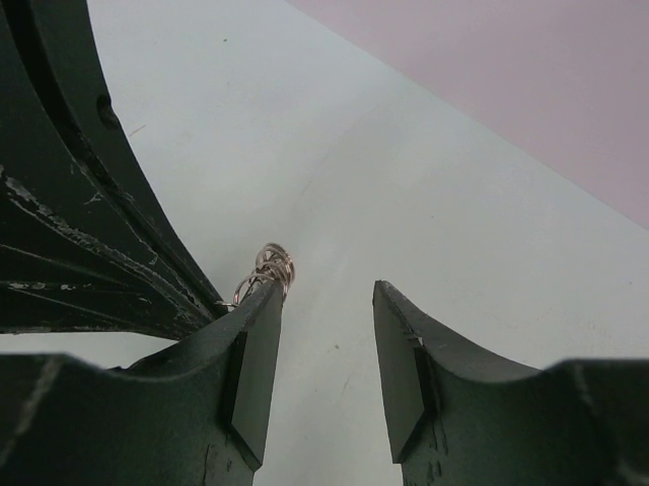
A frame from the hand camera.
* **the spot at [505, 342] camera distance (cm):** 43.5
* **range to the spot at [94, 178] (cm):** 10.5
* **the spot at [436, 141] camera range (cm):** 58.7
